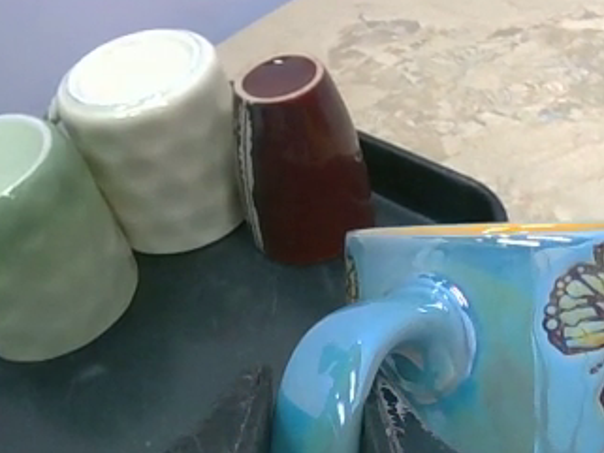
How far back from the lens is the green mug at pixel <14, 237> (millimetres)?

about 307 millimetres

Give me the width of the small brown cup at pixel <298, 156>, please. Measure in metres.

about 0.057 metres

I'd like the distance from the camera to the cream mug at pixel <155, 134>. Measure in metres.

about 0.341 metres

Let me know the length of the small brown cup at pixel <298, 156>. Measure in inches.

about 3.9 inches

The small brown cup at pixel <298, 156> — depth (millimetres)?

about 331 millimetres

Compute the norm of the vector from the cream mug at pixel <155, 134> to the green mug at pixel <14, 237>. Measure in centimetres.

about 7.9 centimetres

